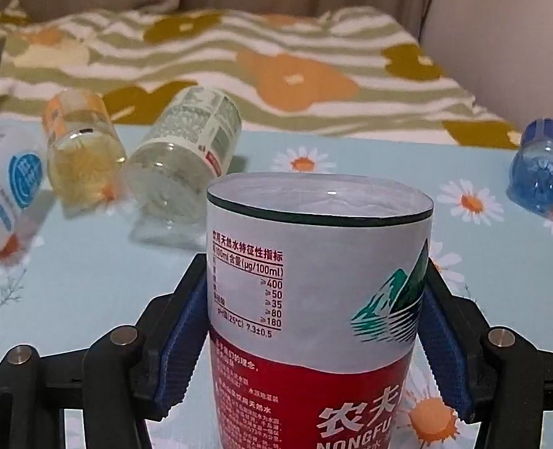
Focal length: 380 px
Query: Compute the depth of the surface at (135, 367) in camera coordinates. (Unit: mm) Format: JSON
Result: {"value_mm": 76}
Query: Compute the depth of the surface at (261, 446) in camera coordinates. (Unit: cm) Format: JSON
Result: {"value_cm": 9.2}
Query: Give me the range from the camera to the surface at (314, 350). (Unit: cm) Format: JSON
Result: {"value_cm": 8.1}
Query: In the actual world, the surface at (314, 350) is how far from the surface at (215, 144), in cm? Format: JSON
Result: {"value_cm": 18.0}
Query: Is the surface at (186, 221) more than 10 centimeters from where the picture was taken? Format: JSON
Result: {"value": true}
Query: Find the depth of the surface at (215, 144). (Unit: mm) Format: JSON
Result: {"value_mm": 236}
